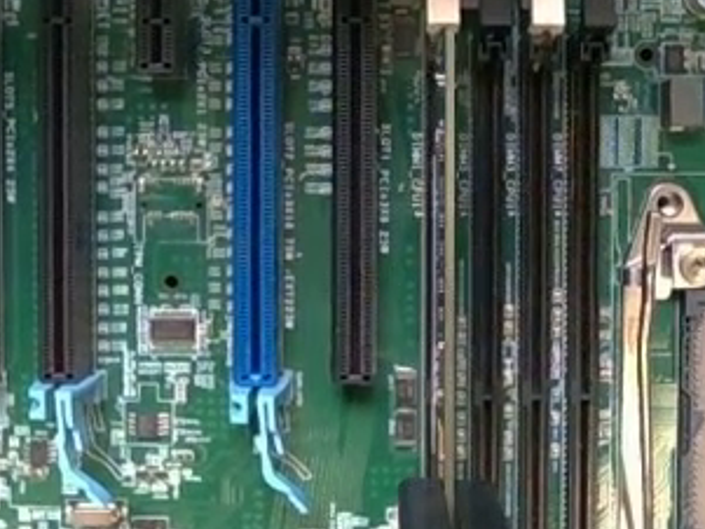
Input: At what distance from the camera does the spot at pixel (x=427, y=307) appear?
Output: 0.201m
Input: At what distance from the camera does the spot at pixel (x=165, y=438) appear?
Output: 0.207m
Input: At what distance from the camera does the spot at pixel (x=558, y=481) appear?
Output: 0.203m
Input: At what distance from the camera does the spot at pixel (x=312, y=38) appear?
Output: 0.195m
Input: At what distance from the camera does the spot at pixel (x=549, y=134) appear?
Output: 0.195m
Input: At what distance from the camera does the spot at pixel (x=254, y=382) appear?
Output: 0.194m
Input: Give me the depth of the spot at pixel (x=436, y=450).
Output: 0.203m
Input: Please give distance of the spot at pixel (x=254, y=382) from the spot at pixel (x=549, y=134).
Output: 0.081m
